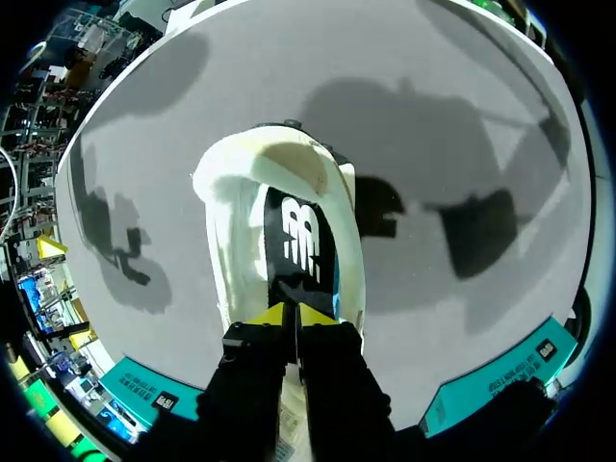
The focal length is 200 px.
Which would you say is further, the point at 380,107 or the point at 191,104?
the point at 191,104

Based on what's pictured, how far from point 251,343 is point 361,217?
5.32 inches

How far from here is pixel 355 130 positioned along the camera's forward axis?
0.157m

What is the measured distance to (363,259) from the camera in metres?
0.179

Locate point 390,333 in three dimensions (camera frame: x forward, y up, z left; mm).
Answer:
(190, -116, -101)

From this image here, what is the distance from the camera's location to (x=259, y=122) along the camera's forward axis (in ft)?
0.551

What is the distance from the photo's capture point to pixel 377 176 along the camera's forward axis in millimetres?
162

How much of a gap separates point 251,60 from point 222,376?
25.3 centimetres

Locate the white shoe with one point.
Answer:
[232, 242]

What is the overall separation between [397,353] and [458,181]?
206mm

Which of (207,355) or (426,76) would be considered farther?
(207,355)

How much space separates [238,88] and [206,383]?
0.455 m

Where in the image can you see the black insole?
(299, 232)

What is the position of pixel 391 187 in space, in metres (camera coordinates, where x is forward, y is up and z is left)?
(0.162, 0.036, -0.079)

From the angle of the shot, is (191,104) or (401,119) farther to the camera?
(191,104)

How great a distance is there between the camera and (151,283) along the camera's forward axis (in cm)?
23.3

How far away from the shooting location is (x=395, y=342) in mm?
191

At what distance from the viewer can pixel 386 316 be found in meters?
0.186

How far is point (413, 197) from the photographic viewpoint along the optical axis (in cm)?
16.0
